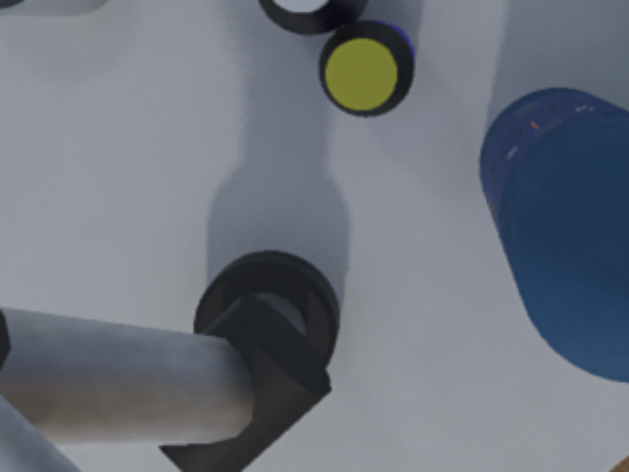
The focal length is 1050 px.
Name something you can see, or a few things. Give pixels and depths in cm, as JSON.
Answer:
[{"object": "bottle", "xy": [367, 68], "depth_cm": 44.1}]

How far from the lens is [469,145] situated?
58.3cm

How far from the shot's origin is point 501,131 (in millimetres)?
525

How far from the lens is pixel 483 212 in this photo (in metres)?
0.591

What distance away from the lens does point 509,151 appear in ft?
1.512

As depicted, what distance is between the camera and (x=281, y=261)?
22.89 inches

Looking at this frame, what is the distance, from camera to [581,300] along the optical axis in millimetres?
327

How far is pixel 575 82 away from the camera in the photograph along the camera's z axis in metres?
0.570
